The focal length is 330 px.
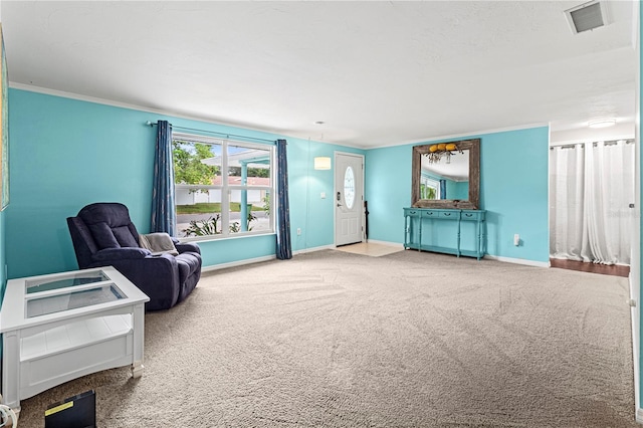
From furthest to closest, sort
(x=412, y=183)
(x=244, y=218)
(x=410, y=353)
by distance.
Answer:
(x=412, y=183) > (x=244, y=218) > (x=410, y=353)

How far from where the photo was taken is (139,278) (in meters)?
3.15

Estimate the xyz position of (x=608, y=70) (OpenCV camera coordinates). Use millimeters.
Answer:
(2613, -1304, 2988)

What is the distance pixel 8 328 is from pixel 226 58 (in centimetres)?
228

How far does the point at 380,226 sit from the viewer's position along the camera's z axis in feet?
24.5

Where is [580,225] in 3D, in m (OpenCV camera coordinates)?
(4.45, 0.20, 5.64)

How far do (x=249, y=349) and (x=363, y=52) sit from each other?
2.45 m

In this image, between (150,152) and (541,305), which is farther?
(150,152)

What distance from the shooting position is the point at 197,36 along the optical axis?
7.71 ft

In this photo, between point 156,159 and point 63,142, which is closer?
point 63,142

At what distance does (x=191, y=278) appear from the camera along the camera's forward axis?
3.69 meters

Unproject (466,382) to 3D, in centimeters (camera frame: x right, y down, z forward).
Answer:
(90, 104, 204)

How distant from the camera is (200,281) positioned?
14.1 ft

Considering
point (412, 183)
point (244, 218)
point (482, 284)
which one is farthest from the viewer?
point (412, 183)

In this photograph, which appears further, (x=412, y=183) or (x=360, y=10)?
(x=412, y=183)

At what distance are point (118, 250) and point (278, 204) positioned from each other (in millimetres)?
2889

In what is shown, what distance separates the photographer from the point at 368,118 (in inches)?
187

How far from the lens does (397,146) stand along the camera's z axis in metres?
7.01

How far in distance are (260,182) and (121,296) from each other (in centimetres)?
374

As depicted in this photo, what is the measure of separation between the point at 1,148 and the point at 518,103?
192 inches

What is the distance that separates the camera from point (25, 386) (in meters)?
1.72

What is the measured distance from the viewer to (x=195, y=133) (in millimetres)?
4754

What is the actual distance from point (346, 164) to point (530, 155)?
3.47 m
